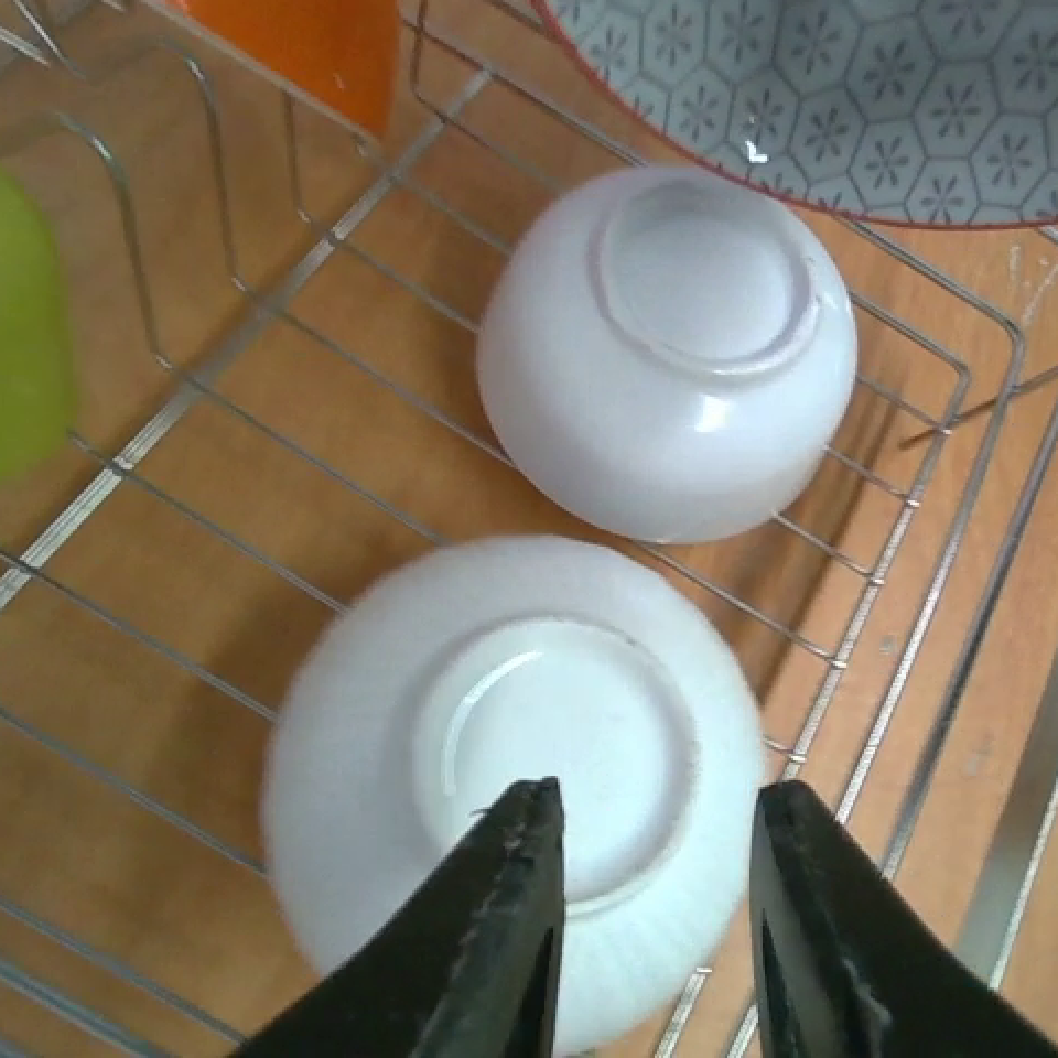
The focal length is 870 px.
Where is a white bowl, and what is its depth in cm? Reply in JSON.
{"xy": [666, 340], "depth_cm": 21.4}
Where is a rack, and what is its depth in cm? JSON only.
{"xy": [278, 276], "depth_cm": 27.8}
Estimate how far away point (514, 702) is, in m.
0.163
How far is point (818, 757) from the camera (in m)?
0.267
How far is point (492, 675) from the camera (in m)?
0.164
